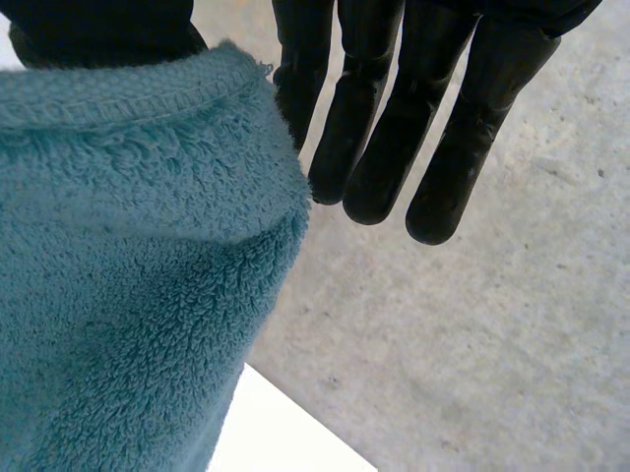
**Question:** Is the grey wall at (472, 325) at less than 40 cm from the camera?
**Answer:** Nope

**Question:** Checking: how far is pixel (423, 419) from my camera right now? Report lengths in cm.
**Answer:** Approx. 63.2 cm

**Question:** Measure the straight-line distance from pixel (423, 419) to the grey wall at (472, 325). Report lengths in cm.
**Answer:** Approx. 17.4 cm

